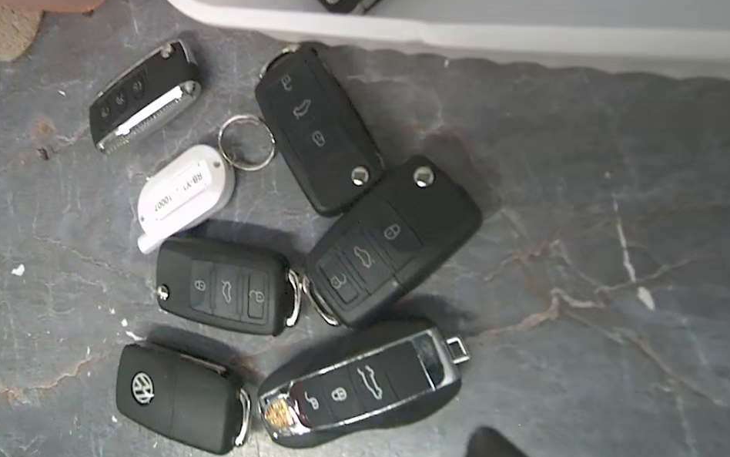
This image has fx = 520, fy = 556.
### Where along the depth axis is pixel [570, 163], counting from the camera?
~19.8 cm

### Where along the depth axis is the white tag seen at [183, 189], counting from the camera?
~22.7 cm

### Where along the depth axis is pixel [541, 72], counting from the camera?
~20.0 cm

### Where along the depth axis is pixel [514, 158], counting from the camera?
~20.3 cm

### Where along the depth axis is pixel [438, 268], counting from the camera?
~21.1 cm

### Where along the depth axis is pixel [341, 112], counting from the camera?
~20.3 cm

